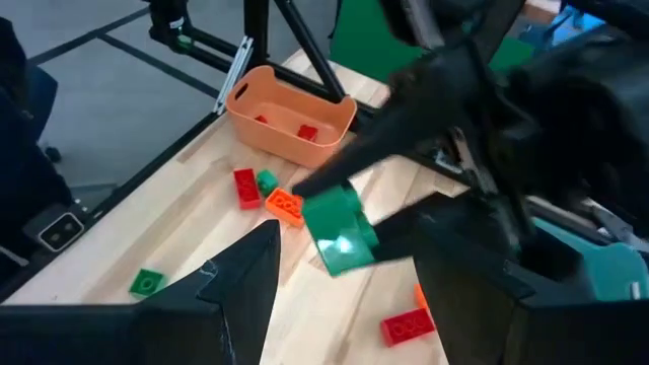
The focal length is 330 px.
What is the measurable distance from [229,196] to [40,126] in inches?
31.90

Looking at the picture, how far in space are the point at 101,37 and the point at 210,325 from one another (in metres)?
2.58

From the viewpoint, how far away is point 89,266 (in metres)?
0.43

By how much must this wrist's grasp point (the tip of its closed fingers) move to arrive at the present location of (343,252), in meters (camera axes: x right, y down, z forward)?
(-0.002, 0.012, 0.028)

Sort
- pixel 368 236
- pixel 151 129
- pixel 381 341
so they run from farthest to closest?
1. pixel 151 129
2. pixel 381 341
3. pixel 368 236

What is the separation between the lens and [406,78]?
135mm

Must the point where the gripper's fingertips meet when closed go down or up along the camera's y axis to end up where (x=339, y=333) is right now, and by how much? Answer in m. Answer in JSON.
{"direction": "down", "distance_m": 0.178}

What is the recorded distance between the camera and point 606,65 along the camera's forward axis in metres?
0.12

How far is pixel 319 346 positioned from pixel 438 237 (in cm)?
37.3

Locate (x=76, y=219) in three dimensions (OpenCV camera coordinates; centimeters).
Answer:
(-32.4, 5.2, 43.0)

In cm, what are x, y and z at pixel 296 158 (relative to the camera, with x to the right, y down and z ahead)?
(-4.5, -3.6, 56.3)

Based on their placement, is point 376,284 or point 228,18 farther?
point 228,18

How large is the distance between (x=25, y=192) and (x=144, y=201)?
13.9 centimetres

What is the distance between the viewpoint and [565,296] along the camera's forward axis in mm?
61

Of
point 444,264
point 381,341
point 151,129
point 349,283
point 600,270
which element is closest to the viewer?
point 444,264

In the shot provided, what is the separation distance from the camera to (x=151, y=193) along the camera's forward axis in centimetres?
50.5

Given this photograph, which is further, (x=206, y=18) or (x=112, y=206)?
(x=206, y=18)

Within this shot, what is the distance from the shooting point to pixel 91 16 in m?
2.16

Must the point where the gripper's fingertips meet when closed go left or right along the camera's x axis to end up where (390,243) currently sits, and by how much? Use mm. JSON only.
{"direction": "right", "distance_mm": 19}

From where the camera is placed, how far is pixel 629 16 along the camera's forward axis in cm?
12.9

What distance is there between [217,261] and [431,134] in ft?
0.33

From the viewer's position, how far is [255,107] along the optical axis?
2.102ft

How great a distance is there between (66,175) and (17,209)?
1276 mm

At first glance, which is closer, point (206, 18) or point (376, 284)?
point (376, 284)

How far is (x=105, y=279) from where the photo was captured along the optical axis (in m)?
0.42

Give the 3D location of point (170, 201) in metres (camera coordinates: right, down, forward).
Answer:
(-0.232, 0.033, 0.501)

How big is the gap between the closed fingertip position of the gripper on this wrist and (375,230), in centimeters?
4.7
